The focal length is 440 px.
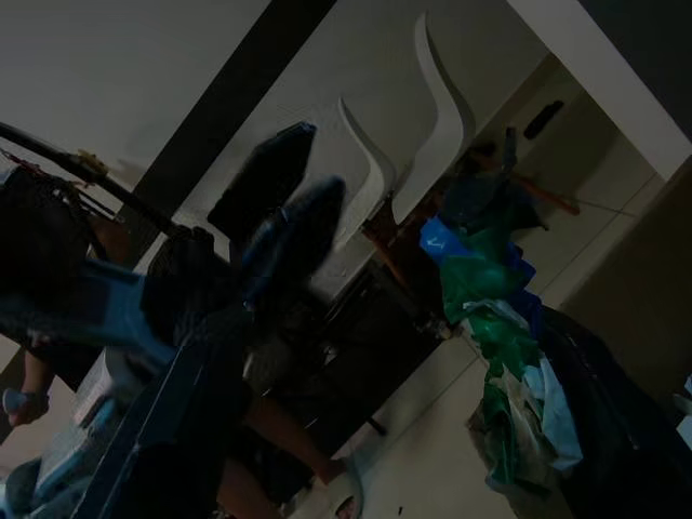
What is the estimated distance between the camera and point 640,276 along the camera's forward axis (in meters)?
0.335

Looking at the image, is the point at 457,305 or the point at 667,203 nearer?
the point at 457,305

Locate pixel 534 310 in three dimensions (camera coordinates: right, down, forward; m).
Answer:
(0.039, 0.012, 0.089)

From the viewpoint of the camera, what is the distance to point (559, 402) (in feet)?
0.259

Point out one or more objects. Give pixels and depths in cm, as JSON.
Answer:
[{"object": "blue-and-green scrap", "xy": [488, 304], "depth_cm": 9.1}]

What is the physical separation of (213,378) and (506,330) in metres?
0.058

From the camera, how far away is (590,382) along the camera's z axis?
0.075 meters

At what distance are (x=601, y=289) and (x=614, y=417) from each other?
0.992 feet

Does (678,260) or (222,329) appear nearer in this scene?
(222,329)

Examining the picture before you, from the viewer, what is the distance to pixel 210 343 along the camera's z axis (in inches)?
3.37

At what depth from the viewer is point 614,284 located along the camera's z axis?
0.333 m

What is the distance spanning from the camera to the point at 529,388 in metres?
0.086

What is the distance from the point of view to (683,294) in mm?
341

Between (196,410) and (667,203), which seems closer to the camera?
(196,410)

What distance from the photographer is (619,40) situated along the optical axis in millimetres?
748

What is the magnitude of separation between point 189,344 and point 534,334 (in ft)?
0.223

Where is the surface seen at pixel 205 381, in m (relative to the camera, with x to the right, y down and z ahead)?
(-0.025, 0.022, 0.077)

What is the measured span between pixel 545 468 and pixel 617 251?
0.307m
